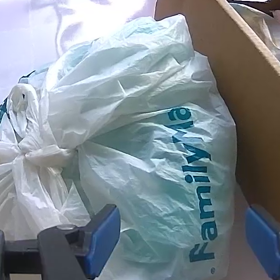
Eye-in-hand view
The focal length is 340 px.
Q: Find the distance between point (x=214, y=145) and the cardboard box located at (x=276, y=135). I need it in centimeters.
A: Around 5 centimeters.
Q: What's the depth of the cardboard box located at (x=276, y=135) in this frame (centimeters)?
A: Somewhere near 24 centimeters.
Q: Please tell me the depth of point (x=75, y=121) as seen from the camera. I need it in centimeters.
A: 21 centimeters.
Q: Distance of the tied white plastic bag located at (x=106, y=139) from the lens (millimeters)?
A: Roughly 215 millimeters from the viewpoint.
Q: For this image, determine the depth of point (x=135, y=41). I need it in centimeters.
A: 24 centimeters, roughly.
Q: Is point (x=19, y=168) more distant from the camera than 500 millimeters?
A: no
